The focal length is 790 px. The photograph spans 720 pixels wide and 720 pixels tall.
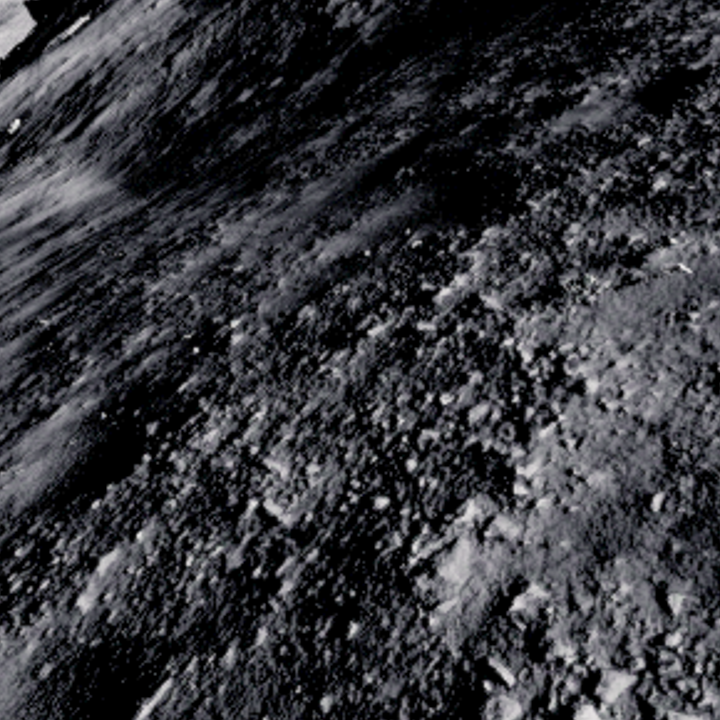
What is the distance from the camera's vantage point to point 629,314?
2332 mm

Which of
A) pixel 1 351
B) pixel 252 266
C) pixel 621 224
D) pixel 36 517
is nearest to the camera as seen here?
pixel 36 517

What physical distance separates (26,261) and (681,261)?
10073 millimetres

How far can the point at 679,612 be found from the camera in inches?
54.2

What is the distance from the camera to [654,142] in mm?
3560

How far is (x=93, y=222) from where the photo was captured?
39.3 ft

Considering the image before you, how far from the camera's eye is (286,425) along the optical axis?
255cm

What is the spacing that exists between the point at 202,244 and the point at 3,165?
20836 mm

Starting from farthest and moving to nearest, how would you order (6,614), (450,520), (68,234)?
(68,234) → (6,614) → (450,520)

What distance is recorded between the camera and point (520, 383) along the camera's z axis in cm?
222

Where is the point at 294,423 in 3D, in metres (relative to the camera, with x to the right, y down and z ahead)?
(-0.22, 0.21, 2.55)

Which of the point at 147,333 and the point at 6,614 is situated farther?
the point at 147,333

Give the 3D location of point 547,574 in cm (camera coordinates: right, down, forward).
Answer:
(36, 42, 156)

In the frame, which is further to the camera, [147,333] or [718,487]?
[147,333]

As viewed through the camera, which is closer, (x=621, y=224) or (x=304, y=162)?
(x=621, y=224)

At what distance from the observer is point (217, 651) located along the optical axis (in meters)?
1.72

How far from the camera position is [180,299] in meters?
4.77

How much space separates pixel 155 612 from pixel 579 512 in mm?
1048

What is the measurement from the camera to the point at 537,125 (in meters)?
4.75

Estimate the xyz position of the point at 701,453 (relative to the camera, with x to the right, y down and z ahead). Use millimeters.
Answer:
(704, 197, 1707)

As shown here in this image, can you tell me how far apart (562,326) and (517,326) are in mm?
157

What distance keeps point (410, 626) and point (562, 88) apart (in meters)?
4.58

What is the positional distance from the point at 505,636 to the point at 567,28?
7.17 metres
